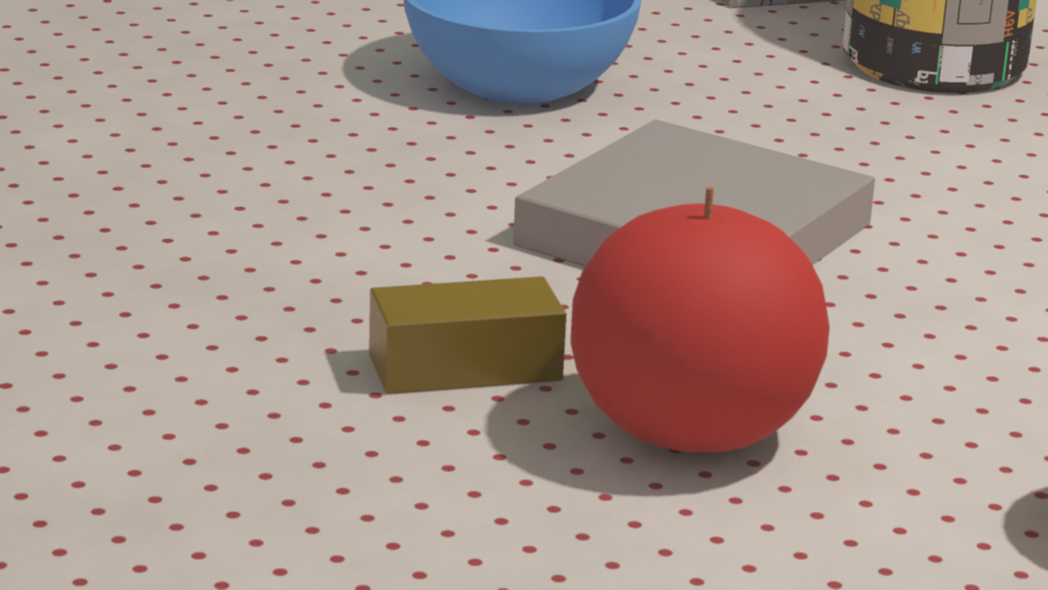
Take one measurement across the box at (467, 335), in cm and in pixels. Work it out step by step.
Actual span ≈ 3.7 cm
Endpoints: (464, 281), (471, 386)
Apparent span = √((471 - 464)² + (386 - 281)²) = 105 px
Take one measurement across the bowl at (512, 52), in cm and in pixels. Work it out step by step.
Actual span ≈ 8.5 cm
Endpoints: (422, 52), (621, 52)
Apparent span = 621 - 422 = 199 px
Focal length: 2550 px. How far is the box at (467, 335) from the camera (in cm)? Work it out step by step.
Depth = focal length × actual span / apparent span = 2550 × 3.7 / 105 = 89.9 cm
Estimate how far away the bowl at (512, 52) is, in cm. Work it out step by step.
Depth = focal length × actual span / apparent span = 2550 × 8.5 / 199 = 108.9 cm
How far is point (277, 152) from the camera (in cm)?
104.1
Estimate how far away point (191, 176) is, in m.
1.01
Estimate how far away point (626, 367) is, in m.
0.79
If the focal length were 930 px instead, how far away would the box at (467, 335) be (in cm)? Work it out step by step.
Depth = focal length × actual span / apparent span = 930 × 3.7 / 105 = 32.8 cm
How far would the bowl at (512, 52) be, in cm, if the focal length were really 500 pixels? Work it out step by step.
Depth = focal length × actual span / apparent span = 500 × 8.5 / 199 = 21.4 cm
